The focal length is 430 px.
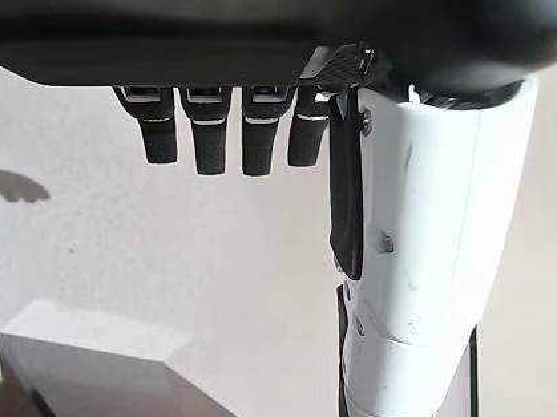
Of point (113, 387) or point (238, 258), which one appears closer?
point (113, 387)

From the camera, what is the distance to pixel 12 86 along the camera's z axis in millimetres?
524

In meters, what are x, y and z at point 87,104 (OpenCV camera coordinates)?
(-0.277, -0.151, 0.599)

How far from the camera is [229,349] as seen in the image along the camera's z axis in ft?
2.544

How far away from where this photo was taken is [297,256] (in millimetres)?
948

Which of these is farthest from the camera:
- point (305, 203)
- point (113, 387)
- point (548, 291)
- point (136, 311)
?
point (548, 291)

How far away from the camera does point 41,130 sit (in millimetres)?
546

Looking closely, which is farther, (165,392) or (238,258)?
(238,258)

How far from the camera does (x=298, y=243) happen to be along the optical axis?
37.68 inches

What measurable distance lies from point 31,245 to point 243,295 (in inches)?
15.74

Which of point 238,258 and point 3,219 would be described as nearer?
point 3,219

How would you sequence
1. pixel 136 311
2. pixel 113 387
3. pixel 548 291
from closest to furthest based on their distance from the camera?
pixel 113 387
pixel 136 311
pixel 548 291

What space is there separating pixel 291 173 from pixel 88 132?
1.557 feet

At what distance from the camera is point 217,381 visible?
74.7 cm

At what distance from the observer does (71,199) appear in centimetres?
56.9

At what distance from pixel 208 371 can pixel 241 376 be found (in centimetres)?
8.2

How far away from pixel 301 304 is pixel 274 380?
165mm

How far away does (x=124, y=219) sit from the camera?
632mm

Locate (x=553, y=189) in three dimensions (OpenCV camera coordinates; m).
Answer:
(0.894, -0.064, 1.512)

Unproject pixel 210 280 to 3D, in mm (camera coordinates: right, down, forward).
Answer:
(-122, 128, 757)

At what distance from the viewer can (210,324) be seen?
74.7cm

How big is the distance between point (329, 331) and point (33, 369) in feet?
2.315

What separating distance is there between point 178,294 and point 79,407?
13.11 inches
